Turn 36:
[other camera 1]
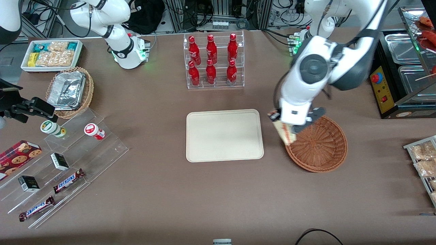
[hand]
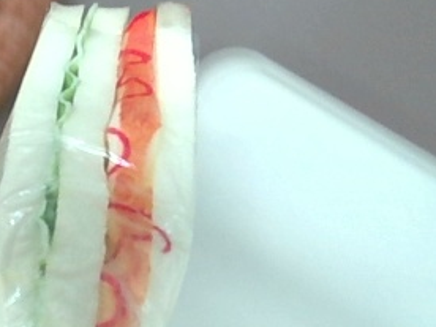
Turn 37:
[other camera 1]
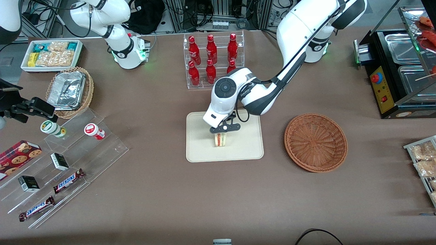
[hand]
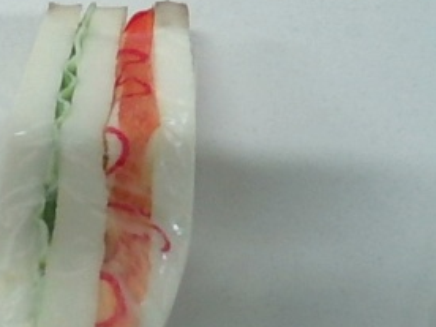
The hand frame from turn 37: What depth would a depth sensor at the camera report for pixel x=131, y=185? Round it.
15 centimeters.
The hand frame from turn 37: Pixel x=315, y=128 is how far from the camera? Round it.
25 centimeters.
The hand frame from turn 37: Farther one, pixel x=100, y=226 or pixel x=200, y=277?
Pixel x=200, y=277.
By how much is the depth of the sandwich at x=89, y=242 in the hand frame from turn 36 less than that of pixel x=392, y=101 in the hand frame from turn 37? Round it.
12 centimeters.
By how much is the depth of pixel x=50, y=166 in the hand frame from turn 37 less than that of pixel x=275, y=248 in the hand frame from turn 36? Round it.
29 centimeters.
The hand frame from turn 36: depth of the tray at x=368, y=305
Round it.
45 centimeters.
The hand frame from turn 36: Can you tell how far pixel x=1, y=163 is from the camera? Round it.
15 centimeters.
